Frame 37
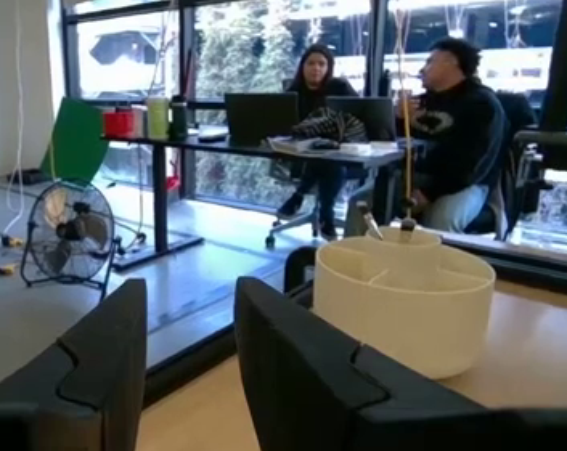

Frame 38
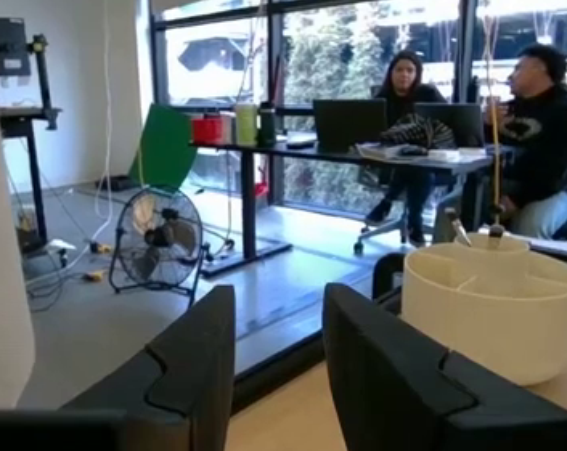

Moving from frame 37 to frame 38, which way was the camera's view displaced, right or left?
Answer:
left
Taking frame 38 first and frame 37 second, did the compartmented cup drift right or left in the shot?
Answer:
left
